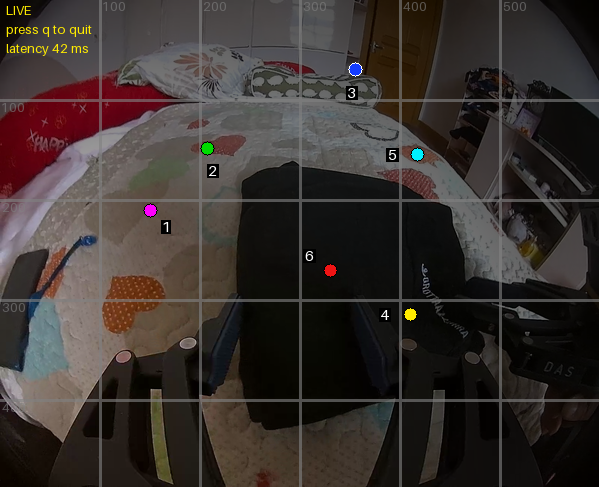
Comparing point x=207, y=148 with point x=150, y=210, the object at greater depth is point x=207, y=148.
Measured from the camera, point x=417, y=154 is 35.0 cm away.
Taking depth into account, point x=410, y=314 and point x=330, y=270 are 5.7 cm apart.
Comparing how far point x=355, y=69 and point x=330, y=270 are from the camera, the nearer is point x=330, y=270.
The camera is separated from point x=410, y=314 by 12.2 cm.
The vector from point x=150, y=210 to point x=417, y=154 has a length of 41.9 cm.
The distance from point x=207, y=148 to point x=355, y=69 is 271.2 cm.
